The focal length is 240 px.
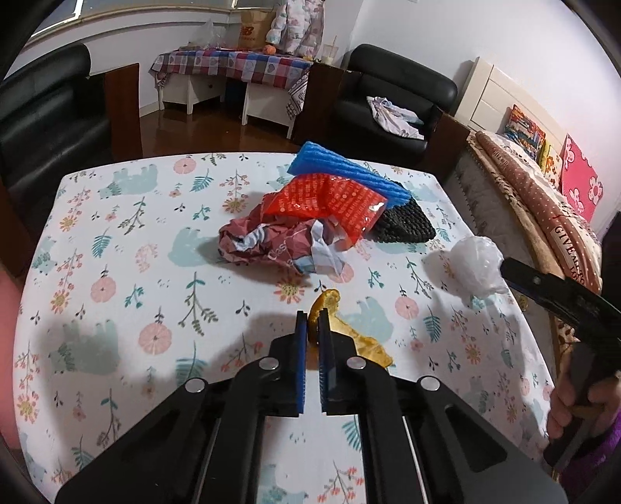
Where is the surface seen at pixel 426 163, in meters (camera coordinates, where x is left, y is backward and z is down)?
(-0.612, -1.106, -0.493)

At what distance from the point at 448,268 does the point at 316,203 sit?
0.166 metres

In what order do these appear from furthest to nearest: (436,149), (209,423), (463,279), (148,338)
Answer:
1. (436,149)
2. (463,279)
3. (148,338)
4. (209,423)

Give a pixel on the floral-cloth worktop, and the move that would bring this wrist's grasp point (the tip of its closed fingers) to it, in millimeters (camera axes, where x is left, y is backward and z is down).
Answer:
(117, 240), offset (154, -13, -46)

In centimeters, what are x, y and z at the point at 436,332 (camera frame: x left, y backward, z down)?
(-10.0, -16.7, 6.2)

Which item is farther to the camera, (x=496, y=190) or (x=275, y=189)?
(x=496, y=190)

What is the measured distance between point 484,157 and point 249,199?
3.645ft

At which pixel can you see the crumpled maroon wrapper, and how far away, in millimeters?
[272, 248], 139 millimeters

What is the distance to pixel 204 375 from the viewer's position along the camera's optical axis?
0.112 m

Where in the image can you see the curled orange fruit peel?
[328, 306]

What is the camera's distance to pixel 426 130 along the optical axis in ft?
3.708

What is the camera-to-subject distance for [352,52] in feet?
4.134

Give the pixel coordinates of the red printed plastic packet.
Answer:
(330, 202)

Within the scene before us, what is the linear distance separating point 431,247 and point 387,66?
5.475 ft

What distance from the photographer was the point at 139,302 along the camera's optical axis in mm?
124

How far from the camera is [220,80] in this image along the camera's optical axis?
148.9 centimetres

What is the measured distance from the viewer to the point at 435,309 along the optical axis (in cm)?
18.2

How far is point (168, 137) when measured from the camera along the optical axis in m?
1.159

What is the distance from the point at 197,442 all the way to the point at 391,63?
1894mm

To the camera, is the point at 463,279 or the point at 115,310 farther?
the point at 463,279

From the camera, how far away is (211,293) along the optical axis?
0.477ft
